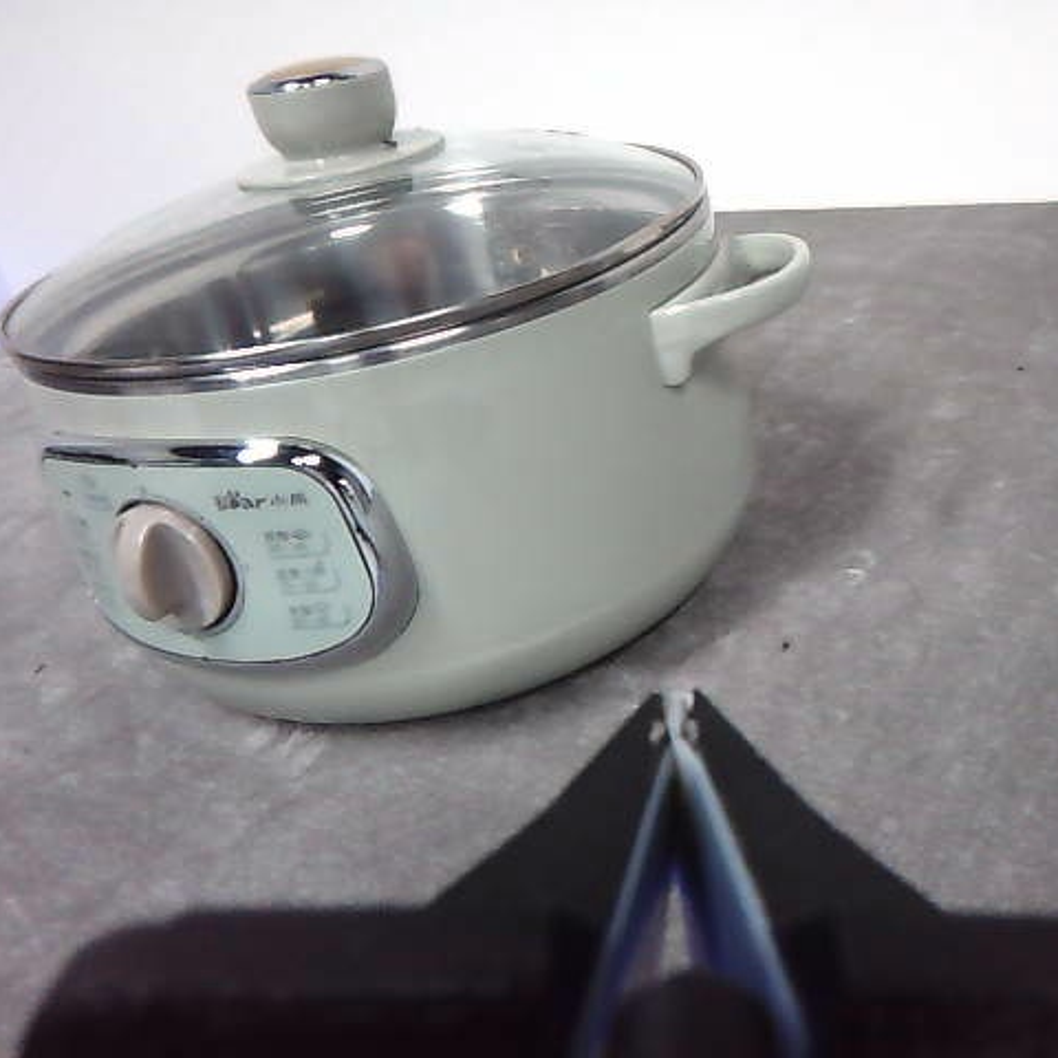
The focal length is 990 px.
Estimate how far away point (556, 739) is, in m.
0.321
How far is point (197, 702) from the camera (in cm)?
36.7
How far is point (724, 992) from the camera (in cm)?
9.4
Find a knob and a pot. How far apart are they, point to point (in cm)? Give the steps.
Knob: pixel (170, 563), depth ~ 27.3 cm
Pot: pixel (391, 413), depth ~ 26.3 cm
Difference in the image plane ~ 7.4 cm
Depth difference = 27.3 - 26.3 = 1.0 cm
Total distance = sqrt(difference in the image plane**2 + depth difference**2) = sqrt(7.4**2 + 1.0**2) = 7.5 cm
